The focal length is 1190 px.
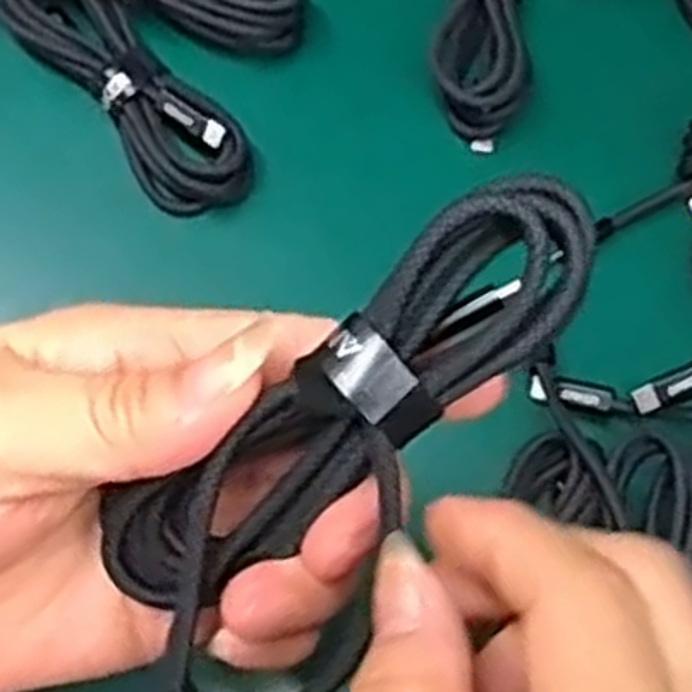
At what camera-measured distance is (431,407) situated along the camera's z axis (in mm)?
223

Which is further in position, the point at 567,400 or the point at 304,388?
the point at 567,400

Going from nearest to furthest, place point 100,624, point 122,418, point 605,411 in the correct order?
point 122,418 → point 100,624 → point 605,411

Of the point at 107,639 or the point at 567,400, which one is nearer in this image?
the point at 107,639

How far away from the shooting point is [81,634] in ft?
0.811

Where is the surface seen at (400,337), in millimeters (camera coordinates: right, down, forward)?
(10, -2, 220)

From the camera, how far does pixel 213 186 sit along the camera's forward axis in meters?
0.387

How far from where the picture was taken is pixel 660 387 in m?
0.343

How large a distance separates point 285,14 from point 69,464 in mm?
233

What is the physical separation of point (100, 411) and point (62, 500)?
22 millimetres

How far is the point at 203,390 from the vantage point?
217 millimetres

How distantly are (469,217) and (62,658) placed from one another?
0.124m

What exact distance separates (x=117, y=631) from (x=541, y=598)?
0.323ft

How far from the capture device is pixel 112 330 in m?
0.237

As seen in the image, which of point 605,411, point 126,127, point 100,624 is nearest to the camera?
point 100,624

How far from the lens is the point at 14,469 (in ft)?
0.706

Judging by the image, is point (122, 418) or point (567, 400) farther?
point (567, 400)

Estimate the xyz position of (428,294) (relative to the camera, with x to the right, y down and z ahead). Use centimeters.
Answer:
(1.5, -1.0, 22.0)

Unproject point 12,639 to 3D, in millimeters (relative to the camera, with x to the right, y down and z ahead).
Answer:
(-67, 59, 244)

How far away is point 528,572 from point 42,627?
10.4 centimetres

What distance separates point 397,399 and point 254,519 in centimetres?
4.0

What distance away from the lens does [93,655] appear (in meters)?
0.250

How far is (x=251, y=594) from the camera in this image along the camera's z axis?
22.6 centimetres
